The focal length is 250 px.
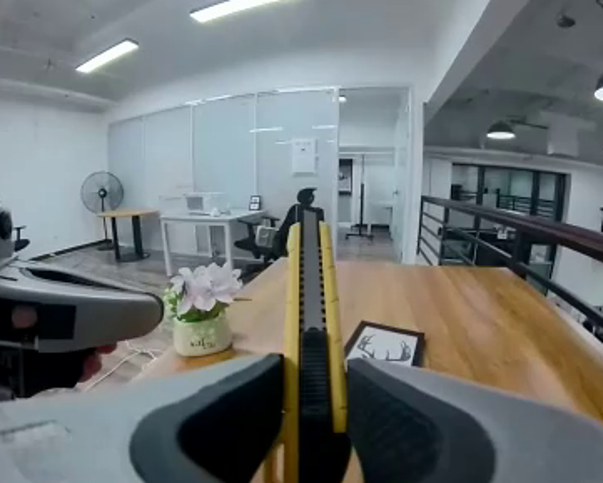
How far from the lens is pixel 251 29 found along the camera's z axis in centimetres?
276.6

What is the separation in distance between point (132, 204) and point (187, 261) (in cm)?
180.0

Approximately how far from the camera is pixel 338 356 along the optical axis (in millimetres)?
107

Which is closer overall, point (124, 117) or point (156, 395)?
point (156, 395)

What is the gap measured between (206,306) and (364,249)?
13.165 feet

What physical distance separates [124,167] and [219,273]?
193.90 inches

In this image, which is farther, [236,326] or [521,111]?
[521,111]

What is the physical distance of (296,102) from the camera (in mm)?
3037

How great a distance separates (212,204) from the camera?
2900 mm

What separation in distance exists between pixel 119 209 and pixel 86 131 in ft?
5.411

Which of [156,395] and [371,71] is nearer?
[156,395]

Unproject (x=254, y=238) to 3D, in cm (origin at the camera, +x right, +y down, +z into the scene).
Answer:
(-50.5, -3.5, 269.7)

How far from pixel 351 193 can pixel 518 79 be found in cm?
386.2

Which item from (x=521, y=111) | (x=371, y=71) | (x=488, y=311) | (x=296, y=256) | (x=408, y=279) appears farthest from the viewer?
(x=521, y=111)

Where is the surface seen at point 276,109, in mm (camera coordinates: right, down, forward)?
(-345, -1762, 3119)

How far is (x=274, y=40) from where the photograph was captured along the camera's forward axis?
9.354ft

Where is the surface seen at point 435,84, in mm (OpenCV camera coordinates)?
(1437, -1699, 2244)

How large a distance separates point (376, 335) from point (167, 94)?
461.1 centimetres

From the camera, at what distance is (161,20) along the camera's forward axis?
7.914 feet

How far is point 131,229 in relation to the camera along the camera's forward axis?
3925 mm

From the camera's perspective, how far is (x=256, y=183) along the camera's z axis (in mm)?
3379

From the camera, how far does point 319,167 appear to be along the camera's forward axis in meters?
3.131

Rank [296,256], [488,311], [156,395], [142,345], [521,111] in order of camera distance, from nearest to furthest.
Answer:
[156,395] < [296,256] < [488,311] < [142,345] < [521,111]
